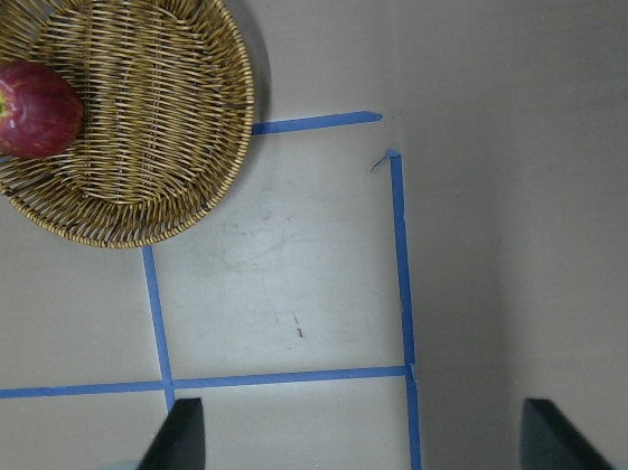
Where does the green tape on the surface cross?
The tape is blue, not green.
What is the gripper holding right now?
Nothing.
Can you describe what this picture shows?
A wicker basket with a dark red, round fruit in it sits on a pale surface marked with lines of blue tape, with dark gripper fingertips at the bottom edge.
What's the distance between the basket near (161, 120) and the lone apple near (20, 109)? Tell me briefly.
The basket near (161, 120) and the lone apple near (20, 109) sit about 0.110 m from each other.
